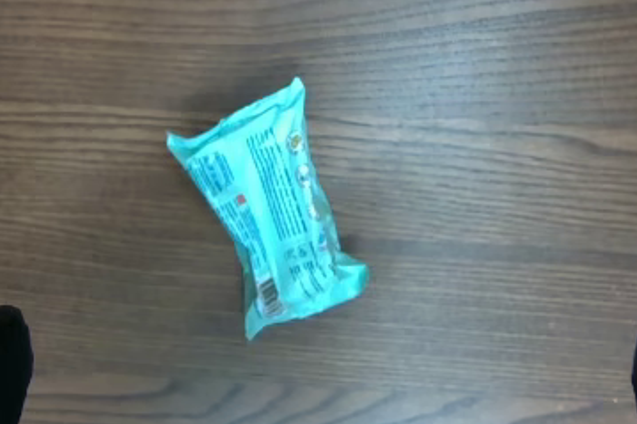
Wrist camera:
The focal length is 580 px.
lateral offset of the crinkly teal packet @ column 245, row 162 from the gripper fingers in cm? Round it.
4 centimetres to the left.
How much farther forward along the tool axis is the crinkly teal packet than the fingertips in cm? Round it.
Roughly 21 centimetres.
